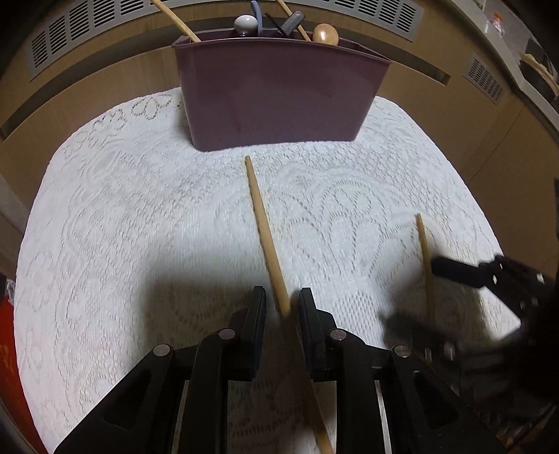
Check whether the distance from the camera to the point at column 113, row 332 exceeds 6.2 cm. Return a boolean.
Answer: true
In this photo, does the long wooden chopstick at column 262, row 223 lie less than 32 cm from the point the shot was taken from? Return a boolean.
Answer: true
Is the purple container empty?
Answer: No, it holds several utensils.
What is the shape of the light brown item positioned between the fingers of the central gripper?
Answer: Long, thin and straight
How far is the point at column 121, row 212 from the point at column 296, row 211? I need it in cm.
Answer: roughly 14.1 cm
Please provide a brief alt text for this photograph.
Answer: Black robotic grippers reach toward thin wooden sticks on a white patterned surface in front of a purple bin of utensils.
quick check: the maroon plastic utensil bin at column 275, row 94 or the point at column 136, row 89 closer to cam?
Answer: the maroon plastic utensil bin at column 275, row 94
